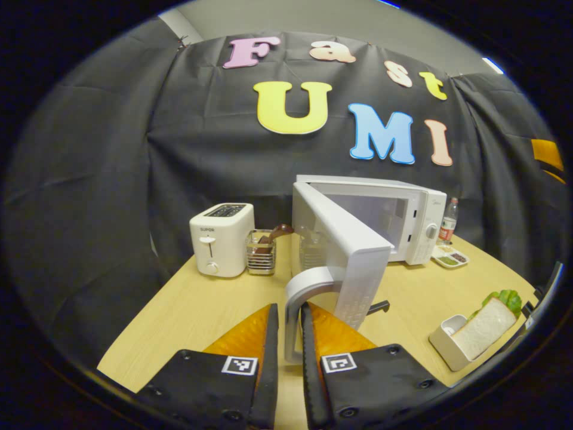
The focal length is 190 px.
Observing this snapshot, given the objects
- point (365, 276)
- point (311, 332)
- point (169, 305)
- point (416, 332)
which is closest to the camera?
point (311, 332)

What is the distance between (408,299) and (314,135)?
730 mm

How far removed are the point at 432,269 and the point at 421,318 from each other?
0.261m

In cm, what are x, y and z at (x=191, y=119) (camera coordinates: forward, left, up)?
(64.9, 40.5, 46.6)

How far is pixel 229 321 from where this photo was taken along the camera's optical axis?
1.035 feet

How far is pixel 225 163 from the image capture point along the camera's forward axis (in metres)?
0.721

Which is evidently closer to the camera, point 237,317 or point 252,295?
point 237,317

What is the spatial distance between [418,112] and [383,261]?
3.650ft

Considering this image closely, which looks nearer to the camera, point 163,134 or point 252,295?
point 252,295

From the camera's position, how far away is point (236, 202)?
77.4cm

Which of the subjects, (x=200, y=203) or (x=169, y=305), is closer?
(x=169, y=305)

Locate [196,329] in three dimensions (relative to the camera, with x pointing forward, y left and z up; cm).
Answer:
(27.8, 17.4, -25.1)

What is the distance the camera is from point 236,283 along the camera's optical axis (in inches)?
17.82

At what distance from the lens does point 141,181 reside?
0.624m

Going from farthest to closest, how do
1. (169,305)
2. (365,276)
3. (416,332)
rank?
(169,305)
(416,332)
(365,276)

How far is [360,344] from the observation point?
0.074 meters

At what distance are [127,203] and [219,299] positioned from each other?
0.570 meters

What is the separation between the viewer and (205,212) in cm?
51.2

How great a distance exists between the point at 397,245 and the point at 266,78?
915 millimetres

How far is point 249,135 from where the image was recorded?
69.7 cm

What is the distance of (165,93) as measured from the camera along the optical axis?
590mm

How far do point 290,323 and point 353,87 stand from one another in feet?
3.292

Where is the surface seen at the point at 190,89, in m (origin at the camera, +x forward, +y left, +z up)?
(0.613, 0.436, 0.658)
